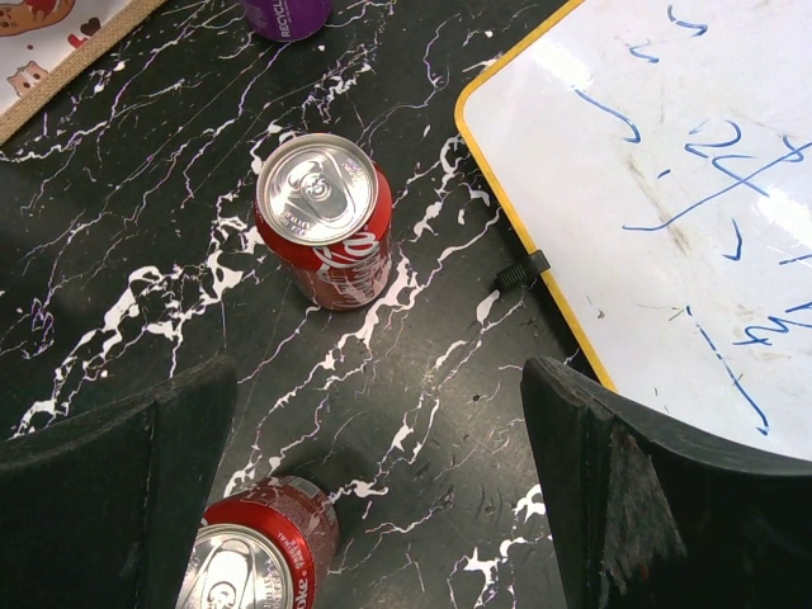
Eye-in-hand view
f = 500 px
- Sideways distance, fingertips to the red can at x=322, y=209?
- Roughly 2.7 centimetres to the left.
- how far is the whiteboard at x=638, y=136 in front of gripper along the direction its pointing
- Looks like 16.6 centimetres.
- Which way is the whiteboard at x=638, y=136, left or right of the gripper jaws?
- The answer is right.
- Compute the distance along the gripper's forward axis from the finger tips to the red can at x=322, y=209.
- Approx. 9.1 centimetres.
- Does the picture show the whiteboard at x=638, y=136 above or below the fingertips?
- In the picture, the whiteboard at x=638, y=136 is above the fingertips.
